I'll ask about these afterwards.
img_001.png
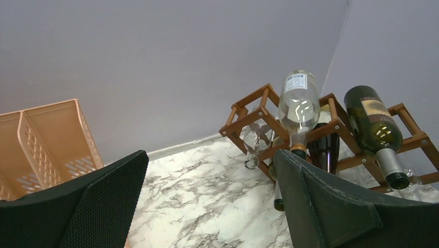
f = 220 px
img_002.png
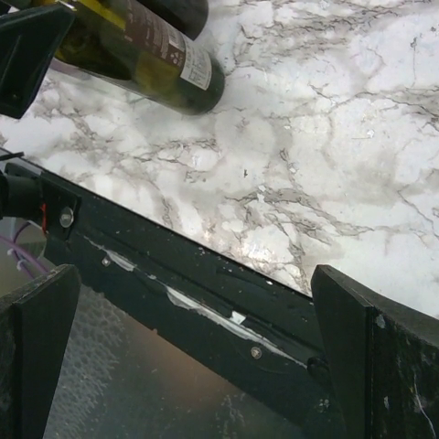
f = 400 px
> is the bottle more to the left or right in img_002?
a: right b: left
b: left
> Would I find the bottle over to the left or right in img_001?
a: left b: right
b: right
